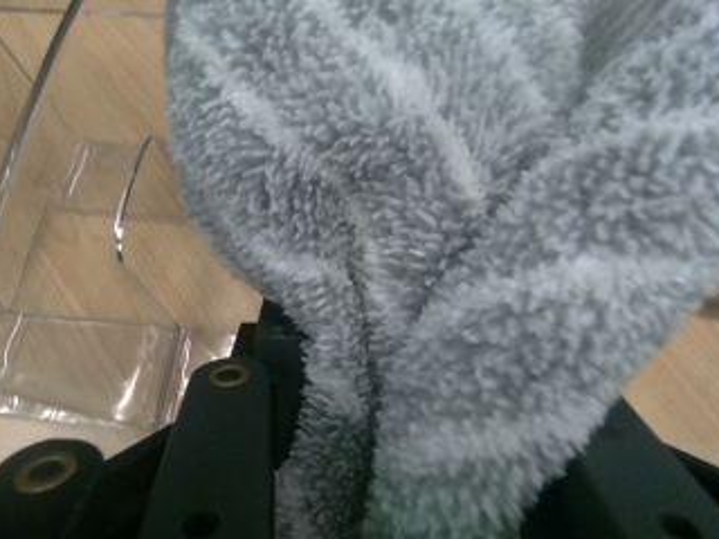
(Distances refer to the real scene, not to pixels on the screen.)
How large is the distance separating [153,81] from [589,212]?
277 millimetres

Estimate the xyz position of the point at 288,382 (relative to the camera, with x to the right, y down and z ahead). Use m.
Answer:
(-0.012, 0.019, 0.080)

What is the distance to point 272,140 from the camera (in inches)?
2.78

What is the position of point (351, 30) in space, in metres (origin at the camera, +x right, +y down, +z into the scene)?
(-0.001, -0.033, 0.068)

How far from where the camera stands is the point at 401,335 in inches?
2.95

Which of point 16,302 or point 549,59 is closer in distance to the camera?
point 549,59

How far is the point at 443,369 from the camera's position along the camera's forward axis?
0.067m

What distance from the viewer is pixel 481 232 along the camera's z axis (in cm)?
7.0

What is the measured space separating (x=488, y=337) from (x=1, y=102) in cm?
31.8

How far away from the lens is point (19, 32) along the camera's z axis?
28.7 centimetres

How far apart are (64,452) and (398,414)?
0.044 meters

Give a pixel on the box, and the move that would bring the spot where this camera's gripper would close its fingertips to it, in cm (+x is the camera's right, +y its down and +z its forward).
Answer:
[64, 326], offset (-13.7, 2.0, 10.3)

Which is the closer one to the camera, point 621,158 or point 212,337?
point 621,158

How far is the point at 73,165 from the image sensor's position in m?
0.250

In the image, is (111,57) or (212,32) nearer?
(212,32)

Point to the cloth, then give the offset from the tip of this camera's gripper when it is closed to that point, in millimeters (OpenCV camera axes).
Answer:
(434, 203), offset (10, -16, -42)

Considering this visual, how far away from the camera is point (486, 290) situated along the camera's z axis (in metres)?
0.065

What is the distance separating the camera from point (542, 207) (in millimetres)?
64
